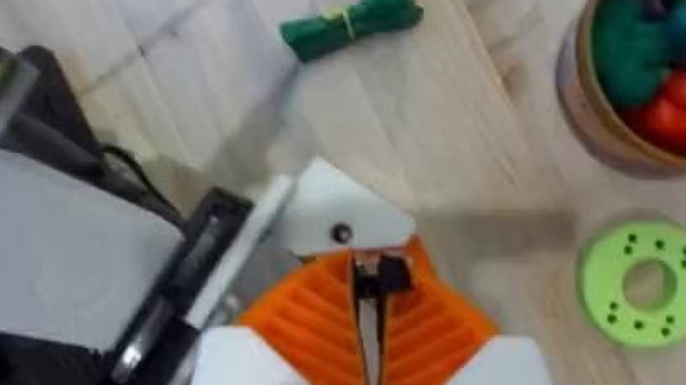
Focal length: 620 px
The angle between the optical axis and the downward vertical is 5 degrees.
